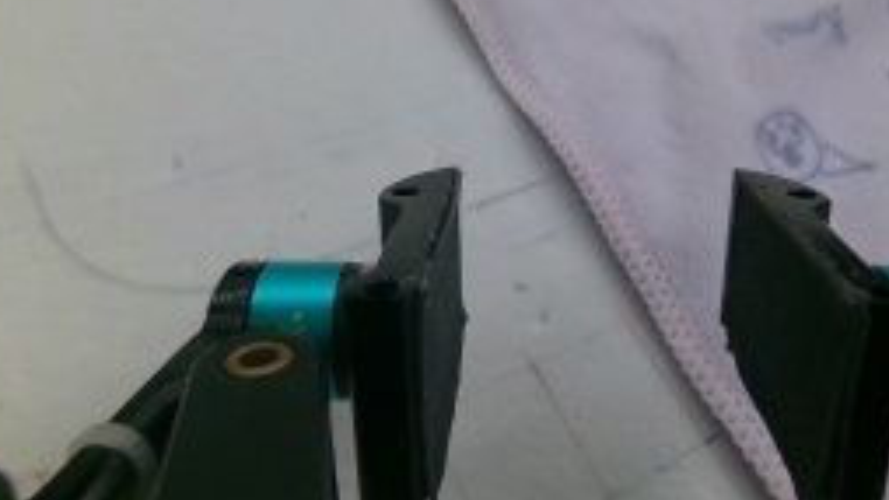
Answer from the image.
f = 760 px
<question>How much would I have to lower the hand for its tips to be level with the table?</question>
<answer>2.3 centimetres</answer>
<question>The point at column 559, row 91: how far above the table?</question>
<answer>0.0 centimetres</answer>
